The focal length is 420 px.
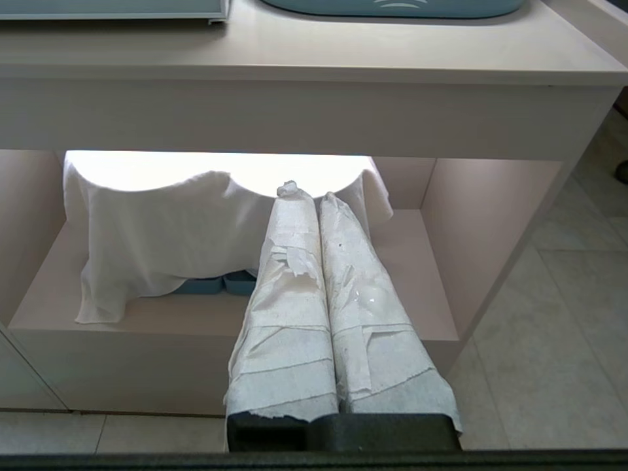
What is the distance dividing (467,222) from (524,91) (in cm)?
34.7

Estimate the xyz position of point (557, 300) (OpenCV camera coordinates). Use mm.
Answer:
(744, 199, 1359)

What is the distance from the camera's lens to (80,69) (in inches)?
15.04

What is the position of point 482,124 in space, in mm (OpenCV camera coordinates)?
(173, -115, 453)

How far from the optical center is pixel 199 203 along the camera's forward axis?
0.663 metres

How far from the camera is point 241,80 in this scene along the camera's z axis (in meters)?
0.401

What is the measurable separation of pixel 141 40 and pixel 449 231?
62.7 cm

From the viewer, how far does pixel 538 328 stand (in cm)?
129.0

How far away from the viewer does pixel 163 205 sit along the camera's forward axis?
0.657 metres

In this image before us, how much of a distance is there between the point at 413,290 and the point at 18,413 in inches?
39.26

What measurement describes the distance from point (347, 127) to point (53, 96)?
299mm

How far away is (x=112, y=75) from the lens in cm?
38.8

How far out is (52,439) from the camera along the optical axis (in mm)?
965

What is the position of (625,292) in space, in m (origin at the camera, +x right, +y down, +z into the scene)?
(0.973, 0.180, 1.407)

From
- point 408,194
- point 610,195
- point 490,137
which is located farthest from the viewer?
point 610,195

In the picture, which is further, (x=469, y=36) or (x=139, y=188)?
(x=139, y=188)

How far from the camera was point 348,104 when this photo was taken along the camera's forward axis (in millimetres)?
427

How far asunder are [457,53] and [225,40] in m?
0.230

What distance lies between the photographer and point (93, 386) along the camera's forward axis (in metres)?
0.891

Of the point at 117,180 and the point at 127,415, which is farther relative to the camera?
the point at 127,415

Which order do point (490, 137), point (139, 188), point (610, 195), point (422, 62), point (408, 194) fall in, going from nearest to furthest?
point (422, 62), point (490, 137), point (139, 188), point (408, 194), point (610, 195)

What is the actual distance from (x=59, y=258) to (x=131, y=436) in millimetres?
473

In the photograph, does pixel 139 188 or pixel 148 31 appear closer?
pixel 148 31
